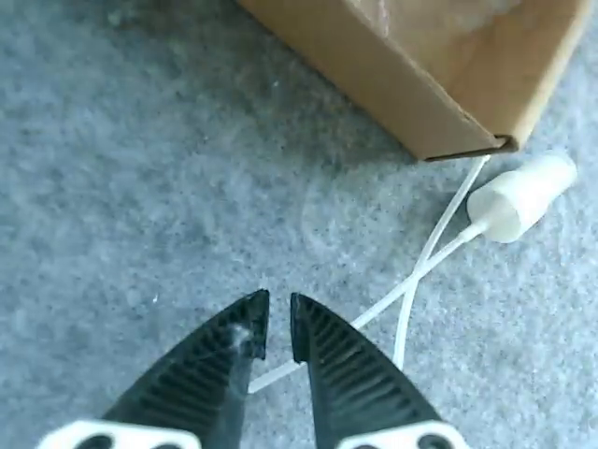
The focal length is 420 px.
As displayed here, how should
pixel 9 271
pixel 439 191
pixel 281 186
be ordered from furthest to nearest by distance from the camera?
pixel 439 191
pixel 281 186
pixel 9 271

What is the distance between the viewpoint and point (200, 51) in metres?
0.125

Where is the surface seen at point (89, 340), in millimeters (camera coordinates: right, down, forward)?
(-61, 32, 118)

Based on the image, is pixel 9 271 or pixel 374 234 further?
pixel 374 234

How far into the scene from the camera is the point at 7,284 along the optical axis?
110mm

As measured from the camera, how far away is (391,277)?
0.499ft

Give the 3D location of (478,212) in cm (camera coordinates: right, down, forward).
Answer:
(6.6, -0.5, 16.4)

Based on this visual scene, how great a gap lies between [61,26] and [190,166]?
1.90 inches

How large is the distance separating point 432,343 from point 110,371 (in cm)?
11.0

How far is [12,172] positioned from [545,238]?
0.620ft

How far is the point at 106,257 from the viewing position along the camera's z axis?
119 mm

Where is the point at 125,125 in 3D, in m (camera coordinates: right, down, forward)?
(-0.052, -0.028, 0.119)

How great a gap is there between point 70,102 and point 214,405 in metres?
0.087

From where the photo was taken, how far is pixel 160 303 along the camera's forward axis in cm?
12.4

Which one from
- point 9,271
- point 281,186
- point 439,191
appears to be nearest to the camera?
point 9,271

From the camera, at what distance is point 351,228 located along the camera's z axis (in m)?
0.145

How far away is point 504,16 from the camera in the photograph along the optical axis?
160 mm

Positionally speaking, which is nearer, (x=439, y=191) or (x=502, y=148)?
(x=502, y=148)

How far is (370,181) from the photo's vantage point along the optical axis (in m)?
0.147

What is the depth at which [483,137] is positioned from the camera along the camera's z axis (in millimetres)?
122

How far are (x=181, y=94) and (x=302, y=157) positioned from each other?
4.1 cm

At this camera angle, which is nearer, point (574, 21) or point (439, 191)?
point (574, 21)

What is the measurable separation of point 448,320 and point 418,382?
1.02 inches
